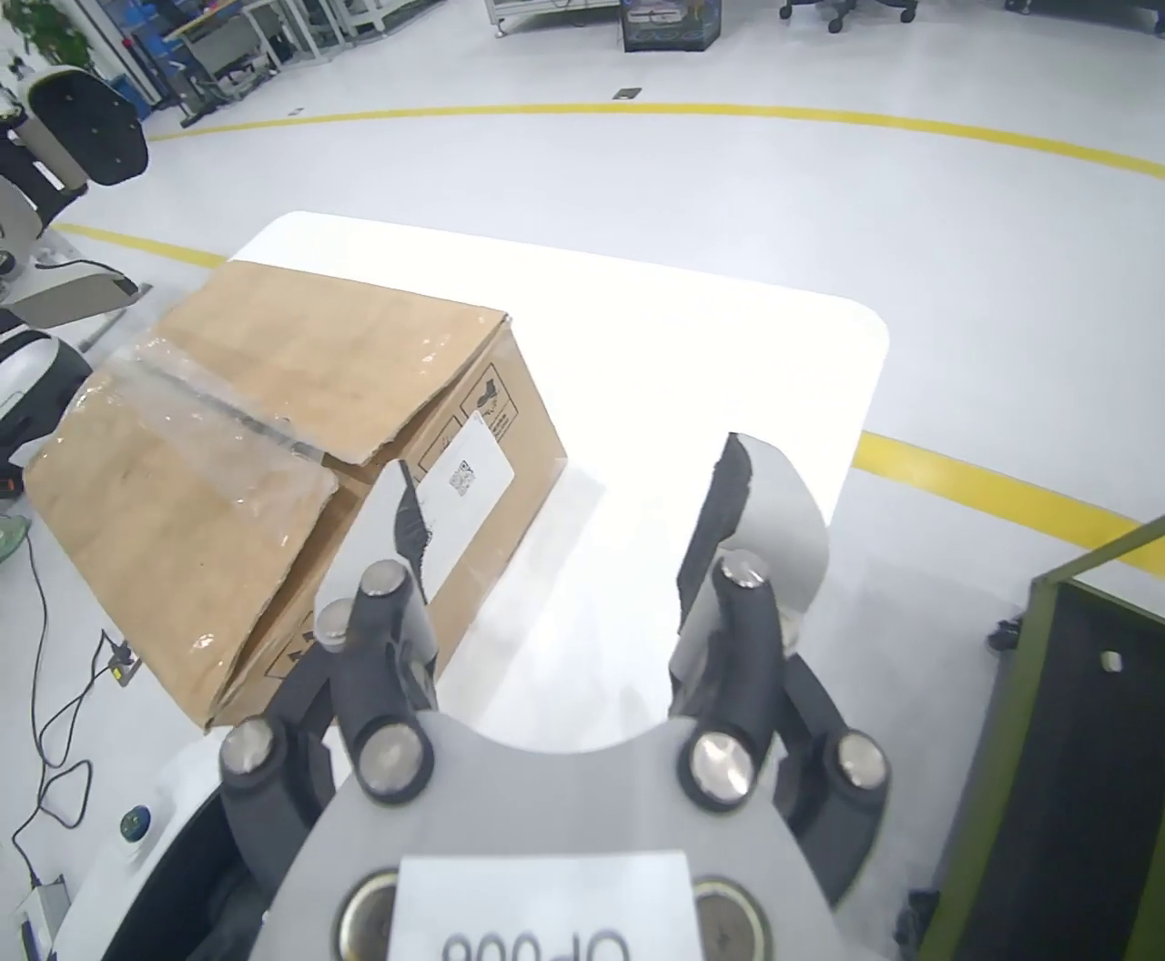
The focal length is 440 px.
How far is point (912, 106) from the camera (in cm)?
149.7
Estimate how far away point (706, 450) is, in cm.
35.2
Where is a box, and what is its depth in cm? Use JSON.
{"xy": [271, 362], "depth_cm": 28.2}
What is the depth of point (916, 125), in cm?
143.5
